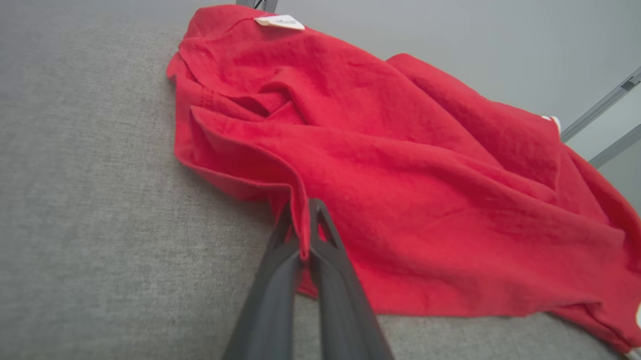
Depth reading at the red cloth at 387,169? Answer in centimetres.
13.5 centimeters.
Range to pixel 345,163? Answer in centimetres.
13.1 centimeters.
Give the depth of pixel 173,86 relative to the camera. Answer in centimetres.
16.5 centimeters.
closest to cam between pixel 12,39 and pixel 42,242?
Pixel 42,242.
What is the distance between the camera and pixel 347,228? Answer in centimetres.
11.8 centimeters.
